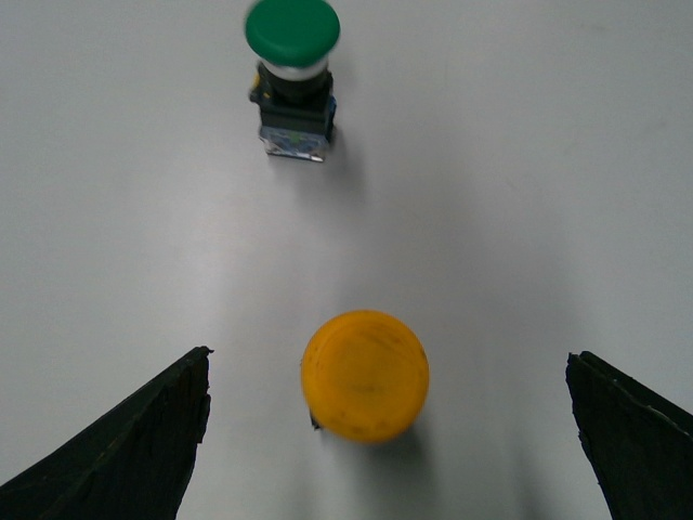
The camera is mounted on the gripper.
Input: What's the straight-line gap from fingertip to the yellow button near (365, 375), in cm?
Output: Straight-line range from the fingertips to the yellow button near (365, 375): 2.2 cm.
